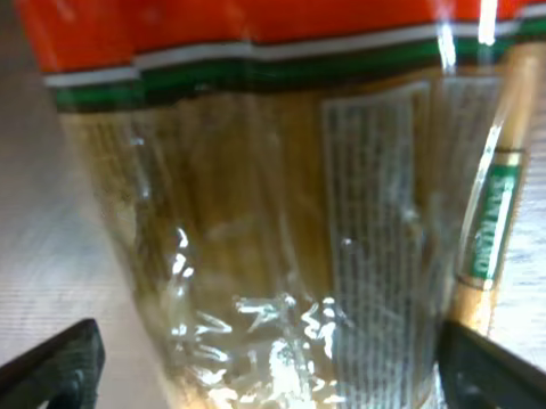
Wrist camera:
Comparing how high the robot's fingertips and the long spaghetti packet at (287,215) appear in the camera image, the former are lower.
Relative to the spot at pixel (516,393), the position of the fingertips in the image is higher.
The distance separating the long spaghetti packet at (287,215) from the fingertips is 3 cm.
